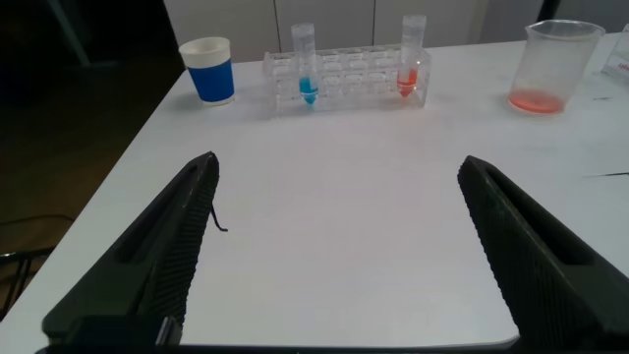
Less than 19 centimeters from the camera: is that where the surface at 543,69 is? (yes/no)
No.
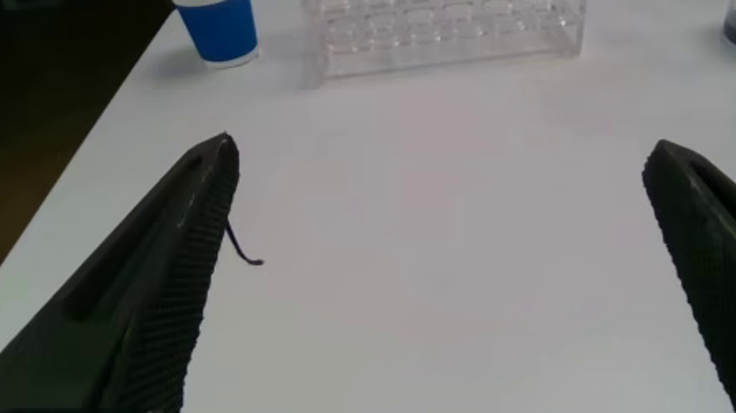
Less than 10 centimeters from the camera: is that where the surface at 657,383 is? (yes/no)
No.
